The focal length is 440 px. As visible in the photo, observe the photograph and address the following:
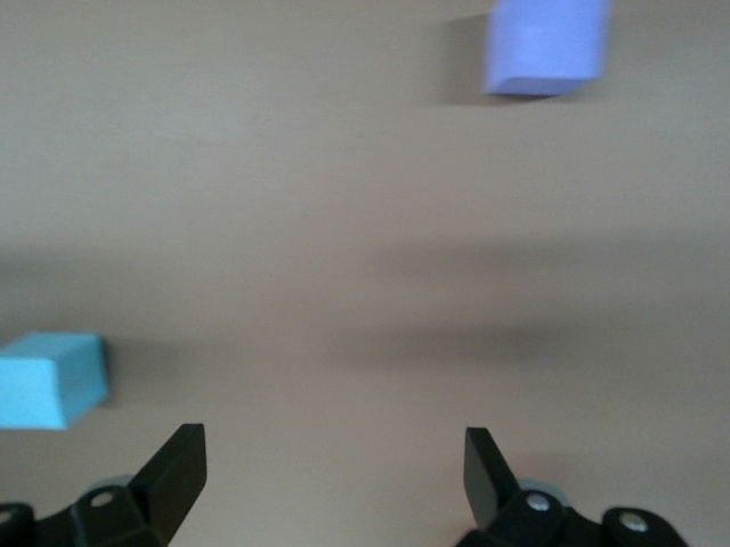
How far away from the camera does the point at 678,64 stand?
345mm

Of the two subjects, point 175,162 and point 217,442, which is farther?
point 217,442

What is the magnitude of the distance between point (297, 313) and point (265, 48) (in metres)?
0.221

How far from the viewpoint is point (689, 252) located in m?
0.376

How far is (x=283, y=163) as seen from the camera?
368 mm

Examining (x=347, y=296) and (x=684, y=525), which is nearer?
(x=347, y=296)

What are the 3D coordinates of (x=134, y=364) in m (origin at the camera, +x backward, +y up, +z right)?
(-0.410, -0.083, -0.219)

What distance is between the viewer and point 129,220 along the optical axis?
38.1 centimetres

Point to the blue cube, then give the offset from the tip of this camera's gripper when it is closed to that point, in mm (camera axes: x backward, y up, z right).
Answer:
[51,380], offset (-187, -24, -243)

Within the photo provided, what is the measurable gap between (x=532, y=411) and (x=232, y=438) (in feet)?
0.938

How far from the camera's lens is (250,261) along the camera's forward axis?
38.6 cm

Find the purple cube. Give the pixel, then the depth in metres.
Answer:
(546,47), 0.291 metres

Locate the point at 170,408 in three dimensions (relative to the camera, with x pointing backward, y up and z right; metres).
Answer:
(-0.419, -0.127, -0.188)

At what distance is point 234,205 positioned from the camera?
376 millimetres

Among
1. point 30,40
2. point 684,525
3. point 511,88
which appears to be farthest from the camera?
point 684,525

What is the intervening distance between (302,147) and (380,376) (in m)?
0.214

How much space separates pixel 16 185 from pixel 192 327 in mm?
191

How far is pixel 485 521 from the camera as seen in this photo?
12.1cm

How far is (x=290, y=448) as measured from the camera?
42.5cm
